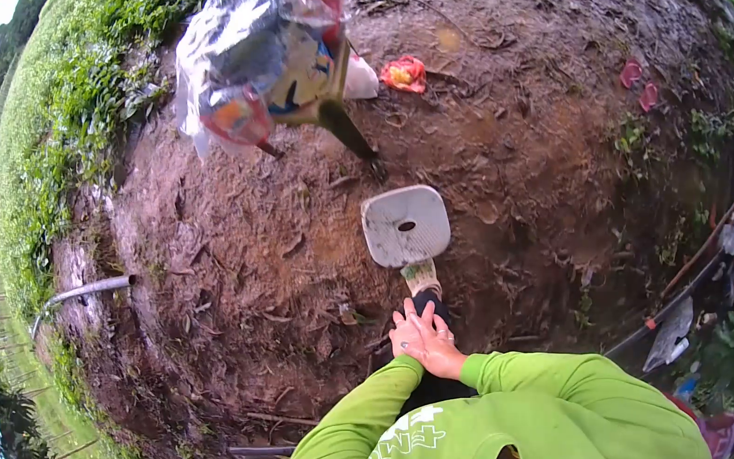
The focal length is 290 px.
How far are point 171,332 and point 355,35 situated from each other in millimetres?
1777

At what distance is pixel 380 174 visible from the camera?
1034 mm

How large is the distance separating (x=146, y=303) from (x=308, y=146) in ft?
4.14

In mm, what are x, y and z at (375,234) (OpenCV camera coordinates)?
(26, 16, 867)

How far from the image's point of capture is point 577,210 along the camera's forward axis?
3.197ft

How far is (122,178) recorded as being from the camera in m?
1.31

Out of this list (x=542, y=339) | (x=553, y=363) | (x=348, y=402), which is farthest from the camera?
(x=542, y=339)

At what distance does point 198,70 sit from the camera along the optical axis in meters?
0.44

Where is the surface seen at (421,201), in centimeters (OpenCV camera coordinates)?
(16.7, -8.6, 86.5)

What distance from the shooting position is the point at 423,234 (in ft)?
2.89

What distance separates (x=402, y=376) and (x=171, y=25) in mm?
2220

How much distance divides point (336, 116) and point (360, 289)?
2.165 ft

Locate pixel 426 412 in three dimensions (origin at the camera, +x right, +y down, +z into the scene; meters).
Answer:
(0.069, 0.211, 0.276)

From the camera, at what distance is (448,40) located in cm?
96.8

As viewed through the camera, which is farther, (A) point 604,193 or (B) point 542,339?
(B) point 542,339

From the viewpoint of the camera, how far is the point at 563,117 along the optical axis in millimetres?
913

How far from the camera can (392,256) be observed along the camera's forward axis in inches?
34.51

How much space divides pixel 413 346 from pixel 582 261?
103.5 centimetres

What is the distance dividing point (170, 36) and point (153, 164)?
921mm

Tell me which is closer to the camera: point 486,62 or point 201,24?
point 201,24

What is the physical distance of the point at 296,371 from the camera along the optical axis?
4.130 feet

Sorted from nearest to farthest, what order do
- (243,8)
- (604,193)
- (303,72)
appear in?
(243,8), (303,72), (604,193)

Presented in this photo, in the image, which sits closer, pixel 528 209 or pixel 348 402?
pixel 348 402
